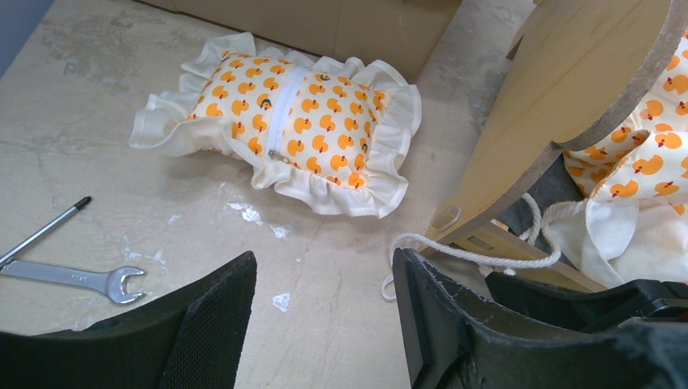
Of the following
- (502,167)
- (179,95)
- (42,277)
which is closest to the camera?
(502,167)

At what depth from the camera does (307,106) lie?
334 millimetres

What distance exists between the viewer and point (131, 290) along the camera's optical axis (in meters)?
0.310

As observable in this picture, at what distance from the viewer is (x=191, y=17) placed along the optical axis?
0.430 metres

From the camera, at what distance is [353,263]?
1.155 ft

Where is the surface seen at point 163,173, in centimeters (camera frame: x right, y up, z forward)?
(-19.0, 2.4, 35.4)

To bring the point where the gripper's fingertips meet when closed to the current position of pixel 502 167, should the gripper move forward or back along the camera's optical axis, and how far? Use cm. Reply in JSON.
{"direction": "forward", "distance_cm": 9.9}

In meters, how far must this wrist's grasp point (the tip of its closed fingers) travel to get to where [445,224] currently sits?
0.171

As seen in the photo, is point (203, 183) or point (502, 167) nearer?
point (502, 167)

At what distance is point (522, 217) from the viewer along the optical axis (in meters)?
0.314

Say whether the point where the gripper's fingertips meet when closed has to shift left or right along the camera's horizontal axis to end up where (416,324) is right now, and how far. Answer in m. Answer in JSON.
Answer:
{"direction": "right", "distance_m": 0.031}

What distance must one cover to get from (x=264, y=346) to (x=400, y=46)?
0.332 meters

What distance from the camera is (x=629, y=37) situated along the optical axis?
0.175m

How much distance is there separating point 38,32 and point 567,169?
593 millimetres

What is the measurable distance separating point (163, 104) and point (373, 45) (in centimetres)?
22.8

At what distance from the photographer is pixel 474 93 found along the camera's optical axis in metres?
0.458

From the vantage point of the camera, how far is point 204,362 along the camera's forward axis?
0.300ft

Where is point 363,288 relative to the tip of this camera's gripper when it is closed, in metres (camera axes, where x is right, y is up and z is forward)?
(0.022, -0.065, 0.197)

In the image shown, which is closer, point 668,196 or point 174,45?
point 668,196

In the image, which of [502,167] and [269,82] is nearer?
[502,167]

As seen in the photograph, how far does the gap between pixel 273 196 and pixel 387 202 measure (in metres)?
0.121

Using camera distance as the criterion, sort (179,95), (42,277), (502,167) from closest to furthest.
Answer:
(502,167)
(42,277)
(179,95)

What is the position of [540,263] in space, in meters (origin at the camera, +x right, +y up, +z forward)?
(0.149, -0.051, 0.269)

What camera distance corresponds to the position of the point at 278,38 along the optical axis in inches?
16.33

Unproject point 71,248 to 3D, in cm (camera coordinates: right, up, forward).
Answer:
(-25.4, -4.6, 31.5)

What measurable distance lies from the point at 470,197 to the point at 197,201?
0.851ft

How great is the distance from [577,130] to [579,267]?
0.512 feet
